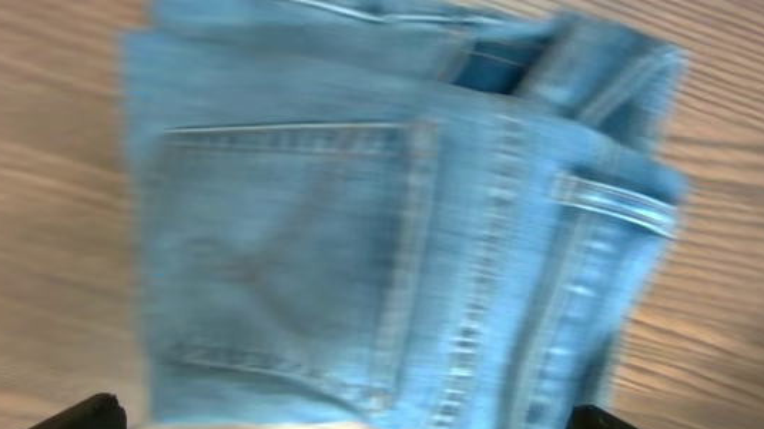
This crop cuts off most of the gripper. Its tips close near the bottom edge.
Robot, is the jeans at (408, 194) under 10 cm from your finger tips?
no
